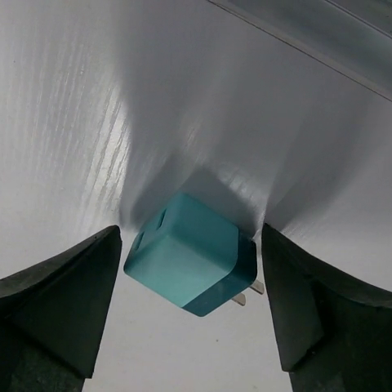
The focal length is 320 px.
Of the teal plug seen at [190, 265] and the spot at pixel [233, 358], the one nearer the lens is the teal plug seen at [190, 265].
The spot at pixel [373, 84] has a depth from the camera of 0.107 m.
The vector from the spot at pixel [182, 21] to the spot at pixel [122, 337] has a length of 0.195 m.
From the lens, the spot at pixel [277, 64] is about 0.105 m away.
